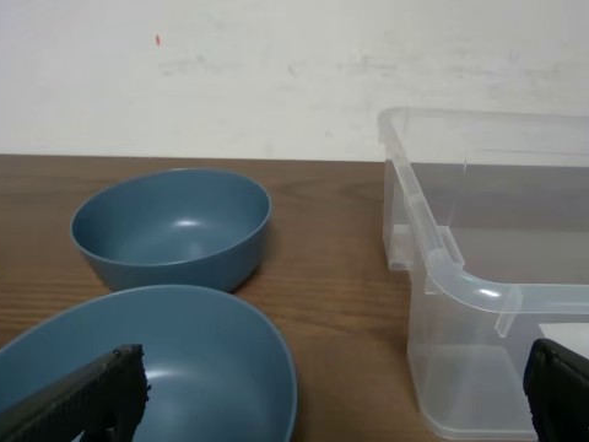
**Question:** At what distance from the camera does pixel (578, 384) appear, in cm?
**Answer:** approx. 6.9 cm

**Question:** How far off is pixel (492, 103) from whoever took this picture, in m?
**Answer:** approx. 0.540 m

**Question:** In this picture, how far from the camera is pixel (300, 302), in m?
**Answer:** approx. 0.341 m

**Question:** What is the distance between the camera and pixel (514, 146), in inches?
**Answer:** approx. 15.1 in

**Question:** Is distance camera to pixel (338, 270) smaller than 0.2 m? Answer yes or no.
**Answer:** no

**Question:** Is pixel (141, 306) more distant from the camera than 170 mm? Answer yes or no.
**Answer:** yes

